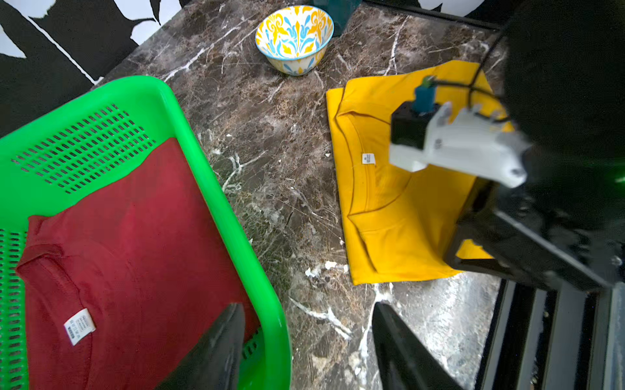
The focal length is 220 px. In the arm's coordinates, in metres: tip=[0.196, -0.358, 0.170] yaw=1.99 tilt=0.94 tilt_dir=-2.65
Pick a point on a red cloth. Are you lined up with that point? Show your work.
Red cloth: at (129, 256)
Where the gripper would land if it went straight down: (323, 309)
Offset right in the image ≈ -0.227 m
Offset up in the image ≈ 0.053 m
Image right, in the arm's axes = (cos(yaw), sin(yaw)) = (cos(1.99), sin(1.99)) = (-0.407, 0.913)
Image up, in the arm's axes = (-sin(yaw), cos(yaw)) = (-0.913, -0.407)
Move = offset right × image right + offset up × image up = -0.227 × (-0.407, 0.913) + 0.053 × (-0.913, -0.407) = (0.044, -0.229) m
Target = tip + move = (0.196, -0.358) + (0.044, -0.229) = (0.240, -0.587) m
Distance to move = √(0.044² + (-0.229)²) = 0.233 m
Lined up (within 0.02 m)? 0.233 ≥ 0.02, so no
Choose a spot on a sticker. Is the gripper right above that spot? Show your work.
Sticker: at (79, 325)
Where the gripper would land if it went straight down: (323, 309)
Offset right in the image ≈ -0.255 m
Offset up in the image ≈ -0.014 m
Image right, in the arm's axes = (cos(yaw), sin(yaw)) = (cos(1.99), sin(1.99)) = (-0.407, 0.913)
Image up, in the arm's axes = (-sin(yaw), cos(yaw)) = (-0.913, -0.407)
Move = offset right × image right + offset up × image up = -0.255 × (-0.407, 0.913) + (-0.014) × (-0.913, -0.407) = (0.117, -0.227) m
Target = tip + move = (0.196, -0.358) + (0.117, -0.227) = (0.313, -0.585) m
Distance to move = √(0.117² + (-0.227)²) = 0.255 m
Lined up (within 0.02 m)? 0.255 ≥ 0.02, so no
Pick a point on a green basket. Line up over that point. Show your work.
Green basket: at (75, 150)
Where the gripper would land if it went straight down: (323, 309)
Offset right in the image ≈ -0.305 m
Offset up in the image ≈ 0.169 m
Image right, in the arm's axes = (cos(yaw), sin(yaw)) = (cos(1.99), sin(1.99)) = (-0.407, 0.913)
Image up, in the arm's axes = (-sin(yaw), cos(yaw)) = (-0.913, -0.407)
Move = offset right × image right + offset up × image up = -0.305 × (-0.407, 0.913) + 0.169 × (-0.913, -0.407) = (-0.030, -0.347) m
Target = tip + move = (0.196, -0.358) + (-0.030, -0.347) = (0.166, -0.705) m
Distance to move = √((-0.030)² + (-0.347)²) = 0.348 m
Lined up before the move (within 0.02 m)? 0.348 ≥ 0.02, so no
